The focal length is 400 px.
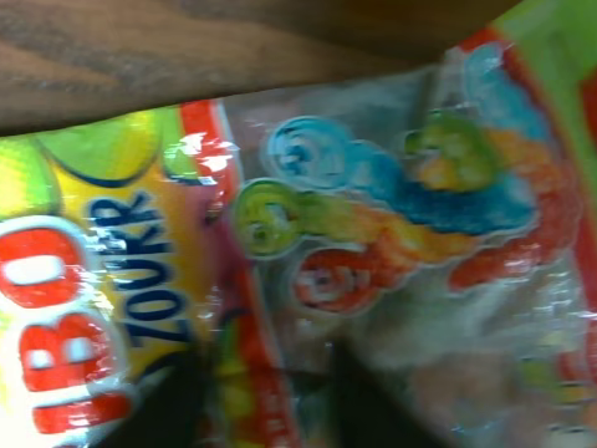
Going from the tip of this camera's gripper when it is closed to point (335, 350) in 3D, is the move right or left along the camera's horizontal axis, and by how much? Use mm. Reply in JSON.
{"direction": "right", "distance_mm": 17}

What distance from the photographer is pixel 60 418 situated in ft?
0.26

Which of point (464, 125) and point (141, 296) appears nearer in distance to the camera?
point (141, 296)

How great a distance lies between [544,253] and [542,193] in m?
0.01

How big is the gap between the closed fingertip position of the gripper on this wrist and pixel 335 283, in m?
0.03

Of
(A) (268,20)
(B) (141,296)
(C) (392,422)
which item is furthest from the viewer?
(A) (268,20)

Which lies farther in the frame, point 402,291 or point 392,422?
point 402,291

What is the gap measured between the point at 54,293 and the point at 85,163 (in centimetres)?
2.8

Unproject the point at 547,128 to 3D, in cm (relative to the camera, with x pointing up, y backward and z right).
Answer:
(2.5, -11.0, 6.4)

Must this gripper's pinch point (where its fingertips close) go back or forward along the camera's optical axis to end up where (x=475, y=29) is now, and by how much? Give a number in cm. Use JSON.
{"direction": "forward", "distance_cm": 2.1}

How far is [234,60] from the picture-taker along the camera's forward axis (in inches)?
4.04

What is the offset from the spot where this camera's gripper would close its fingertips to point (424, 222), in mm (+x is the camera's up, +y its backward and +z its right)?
(35, -7, 40)

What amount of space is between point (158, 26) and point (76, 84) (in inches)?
0.99

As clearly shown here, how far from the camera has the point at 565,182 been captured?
11.1 cm

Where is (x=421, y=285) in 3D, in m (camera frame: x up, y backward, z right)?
(-0.015, -0.102, 0.030)

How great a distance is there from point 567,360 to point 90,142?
12.8 cm

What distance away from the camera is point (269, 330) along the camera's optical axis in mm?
91

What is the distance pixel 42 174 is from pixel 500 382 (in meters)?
0.12

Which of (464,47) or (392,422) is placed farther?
(464,47)

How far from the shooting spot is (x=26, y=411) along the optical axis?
0.08 m

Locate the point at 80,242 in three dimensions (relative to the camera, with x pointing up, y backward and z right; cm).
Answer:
(-0.4, -8.0, -4.6)

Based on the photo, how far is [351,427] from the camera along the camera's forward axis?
69 mm

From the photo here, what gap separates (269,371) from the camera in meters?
0.09

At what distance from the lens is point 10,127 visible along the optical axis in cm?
9.2

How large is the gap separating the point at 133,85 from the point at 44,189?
0.117 ft

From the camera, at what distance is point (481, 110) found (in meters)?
0.11

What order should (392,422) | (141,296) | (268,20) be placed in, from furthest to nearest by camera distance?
(268,20), (141,296), (392,422)
